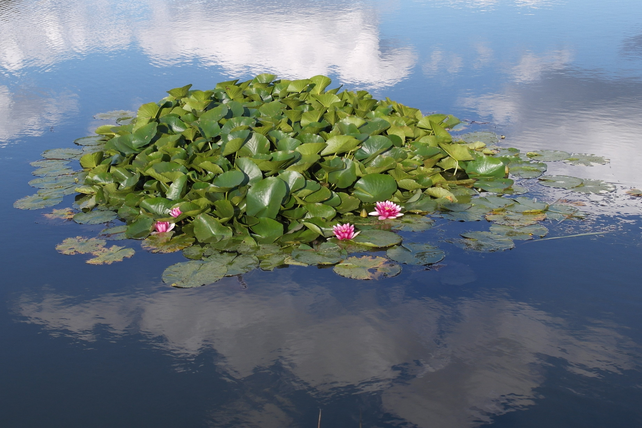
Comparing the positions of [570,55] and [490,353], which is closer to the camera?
[490,353]

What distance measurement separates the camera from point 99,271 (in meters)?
3.07

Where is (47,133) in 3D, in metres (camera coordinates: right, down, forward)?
(-2.99, -0.88, 5.52)

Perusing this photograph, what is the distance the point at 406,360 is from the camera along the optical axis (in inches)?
92.0

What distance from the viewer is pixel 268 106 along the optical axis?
4.34 meters

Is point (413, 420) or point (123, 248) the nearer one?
point (413, 420)

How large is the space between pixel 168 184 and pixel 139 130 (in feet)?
2.16

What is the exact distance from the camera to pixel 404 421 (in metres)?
2.02

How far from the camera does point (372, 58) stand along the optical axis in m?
8.07

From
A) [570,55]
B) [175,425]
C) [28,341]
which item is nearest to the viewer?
[175,425]

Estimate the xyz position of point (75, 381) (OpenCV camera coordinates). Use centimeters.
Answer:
(-109, 74, 224)

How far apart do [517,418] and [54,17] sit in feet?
46.7

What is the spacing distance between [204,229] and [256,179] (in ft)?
1.62

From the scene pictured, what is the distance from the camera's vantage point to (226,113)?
408 cm

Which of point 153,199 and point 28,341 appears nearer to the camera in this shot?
point 28,341

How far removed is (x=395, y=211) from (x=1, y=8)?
592 inches

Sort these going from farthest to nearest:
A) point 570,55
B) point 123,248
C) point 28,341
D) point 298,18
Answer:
point 298,18
point 570,55
point 123,248
point 28,341

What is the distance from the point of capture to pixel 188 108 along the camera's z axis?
14.6 feet

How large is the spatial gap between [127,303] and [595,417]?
2.31 metres

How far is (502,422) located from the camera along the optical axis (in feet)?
6.58

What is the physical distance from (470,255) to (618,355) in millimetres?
991

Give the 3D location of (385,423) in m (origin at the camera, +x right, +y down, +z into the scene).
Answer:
(0.26, 0.84, 2.01)

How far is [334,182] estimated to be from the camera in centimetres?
364
